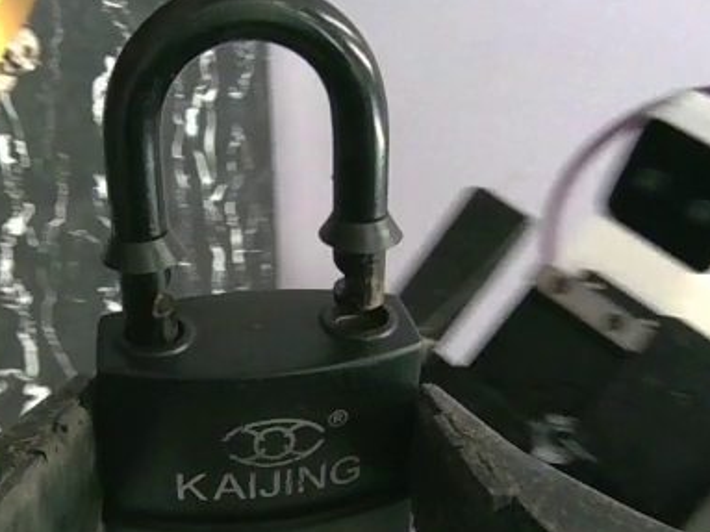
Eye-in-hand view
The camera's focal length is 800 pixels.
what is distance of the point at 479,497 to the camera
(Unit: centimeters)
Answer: Approx. 9.7 centimeters
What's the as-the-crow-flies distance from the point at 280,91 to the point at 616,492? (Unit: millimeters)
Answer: Approx. 556 millimeters
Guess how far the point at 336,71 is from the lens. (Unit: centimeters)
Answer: Approx. 11.2 centimeters
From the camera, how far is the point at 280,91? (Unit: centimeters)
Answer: Approx. 72.5 centimeters
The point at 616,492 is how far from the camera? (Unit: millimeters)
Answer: Approx. 235 millimeters
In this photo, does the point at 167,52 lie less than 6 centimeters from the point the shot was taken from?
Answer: No
